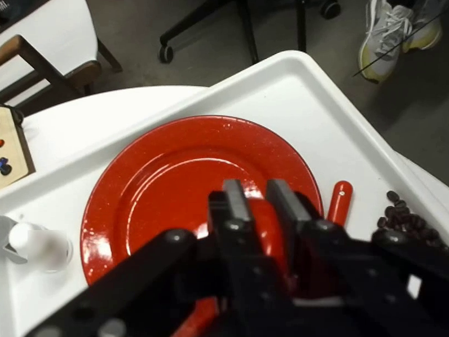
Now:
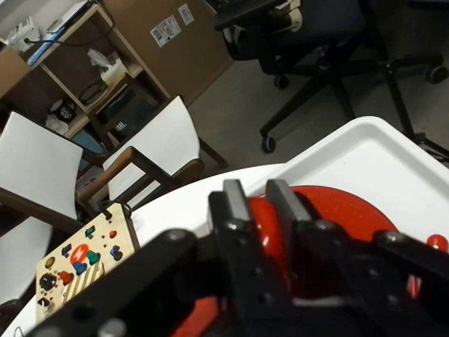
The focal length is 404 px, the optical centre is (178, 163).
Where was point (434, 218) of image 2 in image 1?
[343, 164]
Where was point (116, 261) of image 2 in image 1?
[3, 175]
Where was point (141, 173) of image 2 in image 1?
[29, 69]
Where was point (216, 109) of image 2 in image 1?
[115, 5]
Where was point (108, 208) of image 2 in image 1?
out of view
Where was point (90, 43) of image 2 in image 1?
out of view
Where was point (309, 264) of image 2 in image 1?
on the gripper
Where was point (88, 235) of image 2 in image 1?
out of view
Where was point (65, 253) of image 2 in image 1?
out of view
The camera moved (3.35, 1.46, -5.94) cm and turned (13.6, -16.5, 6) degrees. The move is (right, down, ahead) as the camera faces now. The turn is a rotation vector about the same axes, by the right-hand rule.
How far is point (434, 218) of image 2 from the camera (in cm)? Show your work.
Same point in image 1: (343, 164)
Lens distortion: small
Without the rotation = (343, 164) rotated by (-13.6, 16.5, -6) degrees = (514, 243)
Parallax in x = 514 - 434 = 80 px
Pixels from centre = 514 - 178 = 336 px
Depth = (focal length * move right - pixels from centre * move ahead) / parallax = (404 * 3.35 - 336 * (-5.94)) / 80 = (1353.4 - (-1995.84)) / 80 = 3349.24 / 80 = 41.9 cm
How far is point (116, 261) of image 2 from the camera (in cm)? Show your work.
Same point in image 1: (3, 175)
Lens distortion: small
Without the rotation = (3, 175) rotated by (-13.6, 16.5, -6) degrees = (132, 281)
Parallax in y = 281 - 261 = 20 px
Pixels from centre = 281 - 163 = 118 px
Depth = (focal length * move down - pixels from centre * move ahead) / parallax = (404 * 1.46 - 118 * (-5.94)) / 20 = (589.84 - (-700.92)) / 20 = 1290.76 / 20 = 64.5 cm
